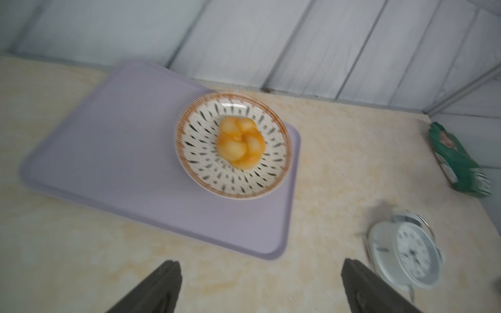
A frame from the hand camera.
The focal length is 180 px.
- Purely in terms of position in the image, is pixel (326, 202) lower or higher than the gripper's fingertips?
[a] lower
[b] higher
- b
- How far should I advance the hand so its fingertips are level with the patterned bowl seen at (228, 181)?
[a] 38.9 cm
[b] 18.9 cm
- b
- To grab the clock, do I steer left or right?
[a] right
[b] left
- a
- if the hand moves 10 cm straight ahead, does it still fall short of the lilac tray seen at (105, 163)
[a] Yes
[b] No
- a
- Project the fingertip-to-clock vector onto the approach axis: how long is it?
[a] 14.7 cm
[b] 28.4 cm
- a
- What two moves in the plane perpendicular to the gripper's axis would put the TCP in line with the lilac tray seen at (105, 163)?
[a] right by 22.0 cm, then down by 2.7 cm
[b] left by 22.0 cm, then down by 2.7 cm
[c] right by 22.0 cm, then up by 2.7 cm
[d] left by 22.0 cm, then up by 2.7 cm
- b
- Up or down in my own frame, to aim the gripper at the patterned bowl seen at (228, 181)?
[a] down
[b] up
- a
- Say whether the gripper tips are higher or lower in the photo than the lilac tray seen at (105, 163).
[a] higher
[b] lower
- b
